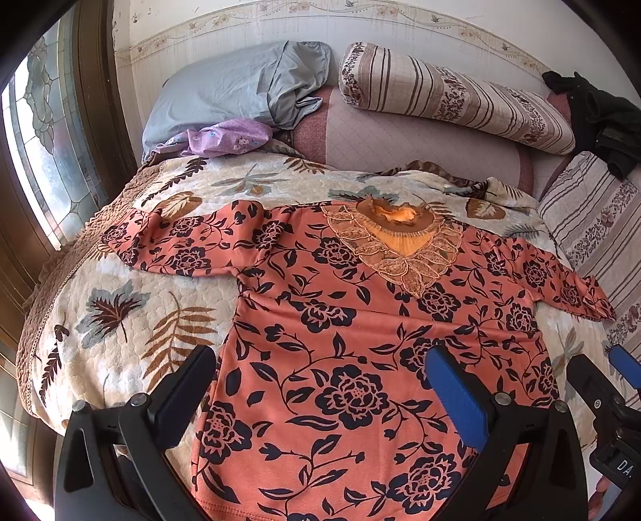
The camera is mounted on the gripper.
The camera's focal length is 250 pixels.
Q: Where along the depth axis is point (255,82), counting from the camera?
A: 20.6 inches
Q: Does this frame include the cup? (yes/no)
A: no
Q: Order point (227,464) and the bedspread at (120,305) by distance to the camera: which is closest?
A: point (227,464)
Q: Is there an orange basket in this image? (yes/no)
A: no
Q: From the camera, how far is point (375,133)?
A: 21.9 inches
